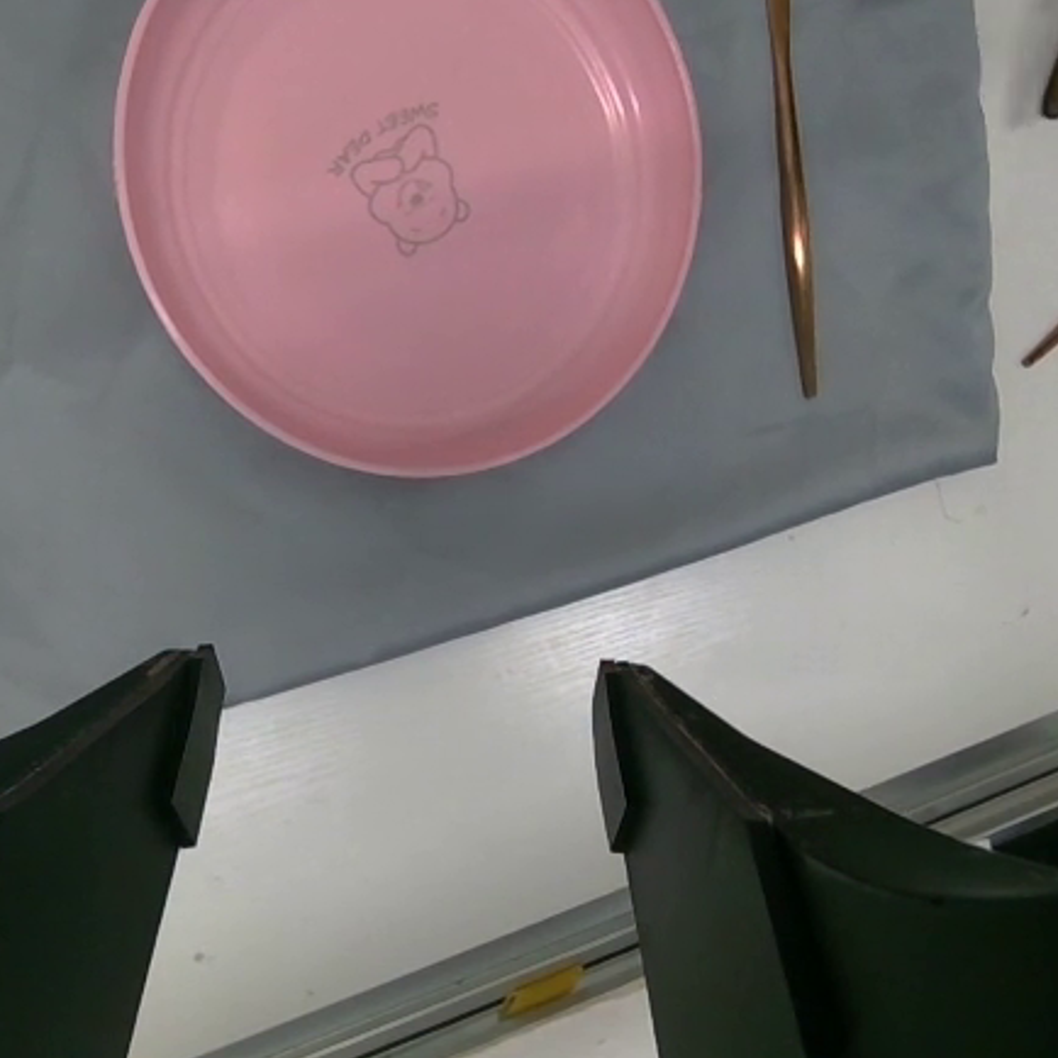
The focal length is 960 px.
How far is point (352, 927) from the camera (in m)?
0.404
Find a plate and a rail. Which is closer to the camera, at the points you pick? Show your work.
Plate: pixel (408, 213), depth ~ 33.8 cm
Rail: pixel (464, 1003), depth ~ 42.8 cm
Compare the depths: 33.8 < 42.8
Closer: plate
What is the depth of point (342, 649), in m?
0.365
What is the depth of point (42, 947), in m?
0.094
